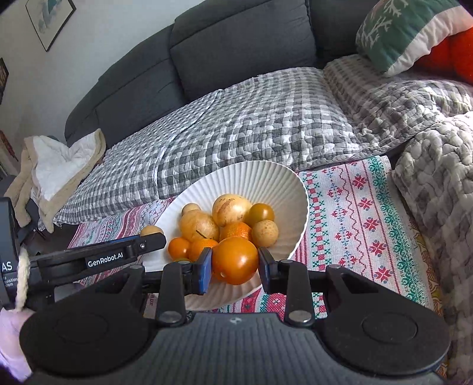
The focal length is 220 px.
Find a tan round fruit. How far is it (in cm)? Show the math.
Location: (230, 207)
Edge pixels: (219, 226), (238, 195)
Span in pixels = √((238 - 219)² + (226 - 195)²) = 36 px
True span ≈ 4.0 cm
Depth = focal length × true span / span in pixels = 220 × 4.0 / 36 = 24.4 cm
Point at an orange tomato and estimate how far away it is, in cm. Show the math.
Location: (235, 256)
Edge pixels: (235, 236), (235, 285)
Span in pixels = 285 - 236 = 49 px
True span ≈ 3.1 cm
Depth = focal length × true span / span in pixels = 220 × 3.1 / 49 = 13.9 cm
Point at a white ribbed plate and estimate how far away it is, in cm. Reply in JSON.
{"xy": [260, 181], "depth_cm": 27.9}
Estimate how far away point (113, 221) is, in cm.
44.9
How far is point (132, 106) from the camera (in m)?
0.899
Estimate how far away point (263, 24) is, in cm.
54.2
